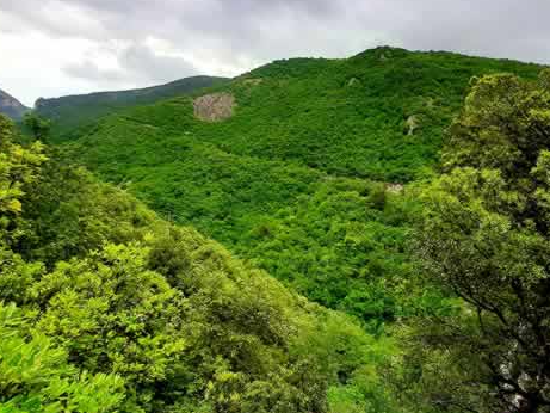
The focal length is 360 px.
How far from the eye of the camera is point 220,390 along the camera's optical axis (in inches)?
343

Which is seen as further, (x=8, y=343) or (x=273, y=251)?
(x=273, y=251)

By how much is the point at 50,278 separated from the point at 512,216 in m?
9.84

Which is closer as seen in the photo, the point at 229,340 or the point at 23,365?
the point at 23,365

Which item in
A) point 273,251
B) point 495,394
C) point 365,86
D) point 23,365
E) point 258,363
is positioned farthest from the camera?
point 365,86

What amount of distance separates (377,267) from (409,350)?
1487cm

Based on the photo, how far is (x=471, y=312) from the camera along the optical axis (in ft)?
35.3

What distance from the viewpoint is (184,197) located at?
3736cm

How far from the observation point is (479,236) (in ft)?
22.3

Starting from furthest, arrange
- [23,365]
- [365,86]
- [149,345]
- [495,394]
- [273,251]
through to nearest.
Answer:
[365,86] > [273,251] > [495,394] > [149,345] > [23,365]

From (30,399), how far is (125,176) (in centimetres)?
4285

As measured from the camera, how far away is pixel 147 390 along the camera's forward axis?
8721mm

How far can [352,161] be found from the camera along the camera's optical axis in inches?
1440

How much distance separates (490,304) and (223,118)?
5092cm

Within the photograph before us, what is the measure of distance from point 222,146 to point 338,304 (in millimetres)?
30341

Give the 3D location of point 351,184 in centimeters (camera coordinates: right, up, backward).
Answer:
(734, 206, -3303)

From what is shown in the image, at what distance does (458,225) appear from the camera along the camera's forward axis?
7444 millimetres

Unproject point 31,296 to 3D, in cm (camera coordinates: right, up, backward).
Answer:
(-404, -153, -672)

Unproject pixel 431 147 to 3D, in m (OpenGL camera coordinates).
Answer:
(15.50, 5.82, -33.55)

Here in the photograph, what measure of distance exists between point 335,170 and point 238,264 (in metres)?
19.2

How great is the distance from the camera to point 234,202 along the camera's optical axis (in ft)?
118

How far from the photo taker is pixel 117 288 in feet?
25.1

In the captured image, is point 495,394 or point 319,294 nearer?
point 495,394
